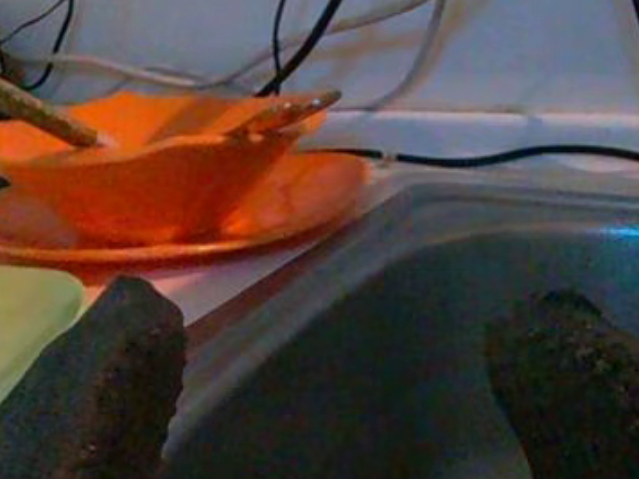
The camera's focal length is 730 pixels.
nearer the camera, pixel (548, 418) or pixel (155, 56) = pixel (548, 418)
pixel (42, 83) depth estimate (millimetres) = 623
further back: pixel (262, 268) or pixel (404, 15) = pixel (404, 15)
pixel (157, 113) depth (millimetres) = 435
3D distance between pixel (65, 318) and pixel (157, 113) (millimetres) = 225
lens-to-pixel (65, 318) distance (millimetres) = 234
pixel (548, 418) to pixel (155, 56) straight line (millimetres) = 522
